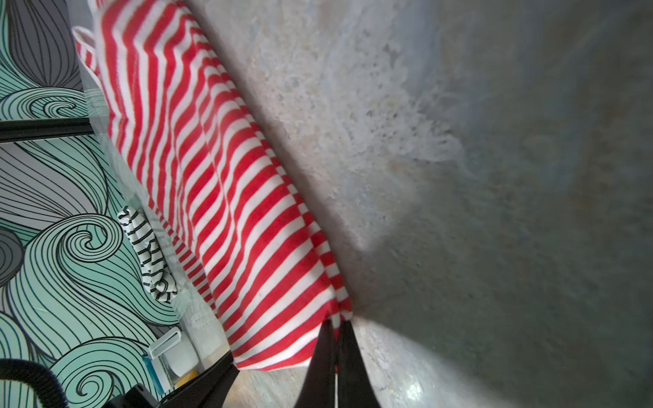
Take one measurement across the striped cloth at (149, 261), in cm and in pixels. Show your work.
Physical span ≈ 17.9 cm
Edge pixels: (125, 206), (167, 302)
Span in the image = √((167 - 125)² + (302 - 206)²) = 105 px
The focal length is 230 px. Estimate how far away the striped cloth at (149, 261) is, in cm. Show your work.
Distance = focal length × physical span / span in the image = 230 × 17.9 / 105 = 39.2 cm
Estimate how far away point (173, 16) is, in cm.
10.9
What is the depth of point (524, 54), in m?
0.04
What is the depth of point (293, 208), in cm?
9.6
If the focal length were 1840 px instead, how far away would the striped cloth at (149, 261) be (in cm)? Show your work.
Distance = focal length × physical span / span in the image = 1840 × 17.9 / 105 = 313.7 cm
